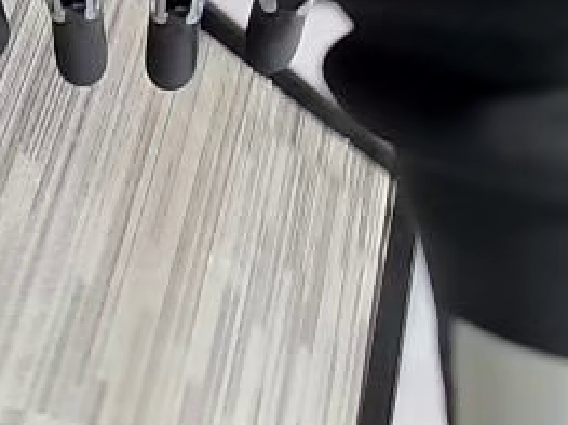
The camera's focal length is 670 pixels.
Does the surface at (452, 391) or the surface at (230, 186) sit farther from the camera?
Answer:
Farther: the surface at (230, 186)
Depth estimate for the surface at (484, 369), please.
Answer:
Somewhere near 7.5 centimeters.
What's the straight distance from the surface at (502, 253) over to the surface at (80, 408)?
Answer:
I get 71.4 centimeters.
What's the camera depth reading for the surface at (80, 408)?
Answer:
I'd say 71.0 centimeters.
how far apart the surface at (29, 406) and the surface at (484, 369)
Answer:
Straight line: 67.1 centimeters.
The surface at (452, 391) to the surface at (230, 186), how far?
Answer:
Straight line: 85.8 centimeters.
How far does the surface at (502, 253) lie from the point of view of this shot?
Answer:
6.7 centimeters or so.
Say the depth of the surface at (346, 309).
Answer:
Maybe 113.9 centimeters.
